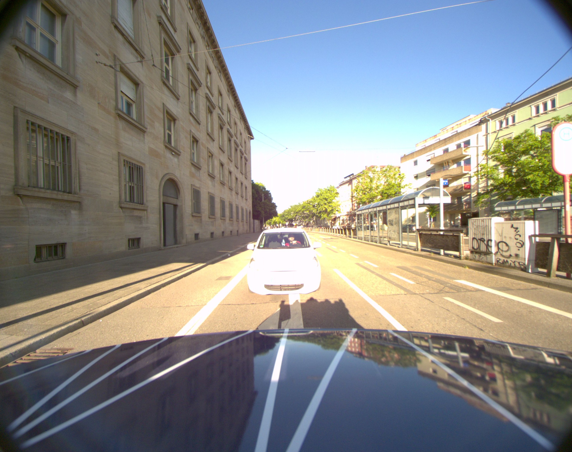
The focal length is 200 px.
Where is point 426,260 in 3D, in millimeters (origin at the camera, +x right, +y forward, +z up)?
(5684, 8189, -1327)

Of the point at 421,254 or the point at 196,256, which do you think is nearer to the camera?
the point at 421,254

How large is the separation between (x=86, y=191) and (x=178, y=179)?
21.4 feet

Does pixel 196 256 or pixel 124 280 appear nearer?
pixel 124 280

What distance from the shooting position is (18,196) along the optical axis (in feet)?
18.0

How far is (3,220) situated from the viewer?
17.3 ft

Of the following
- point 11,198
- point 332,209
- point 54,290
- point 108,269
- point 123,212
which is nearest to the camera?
point 54,290

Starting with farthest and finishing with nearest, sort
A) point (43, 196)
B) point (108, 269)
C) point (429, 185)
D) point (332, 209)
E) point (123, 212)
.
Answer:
point (332, 209) > point (429, 185) > point (123, 212) > point (108, 269) > point (43, 196)

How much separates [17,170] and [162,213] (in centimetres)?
698

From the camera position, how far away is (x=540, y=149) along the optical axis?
18.7 meters

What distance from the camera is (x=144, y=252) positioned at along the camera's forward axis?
10358 mm

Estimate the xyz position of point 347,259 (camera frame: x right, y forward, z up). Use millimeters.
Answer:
(2803, 9259, -1440)

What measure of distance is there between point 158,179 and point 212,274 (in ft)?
25.4

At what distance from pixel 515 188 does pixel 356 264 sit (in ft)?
82.5

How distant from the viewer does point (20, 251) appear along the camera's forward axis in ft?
18.4

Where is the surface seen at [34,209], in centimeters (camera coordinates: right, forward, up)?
(-743, 590, 56)

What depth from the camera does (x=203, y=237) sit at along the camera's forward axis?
57.7 feet

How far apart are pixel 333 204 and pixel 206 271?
2307 inches

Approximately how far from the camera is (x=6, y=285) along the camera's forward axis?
5.27 metres

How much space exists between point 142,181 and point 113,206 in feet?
7.18

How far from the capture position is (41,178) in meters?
6.38

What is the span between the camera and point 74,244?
6992 millimetres

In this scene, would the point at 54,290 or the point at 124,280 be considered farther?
the point at 124,280
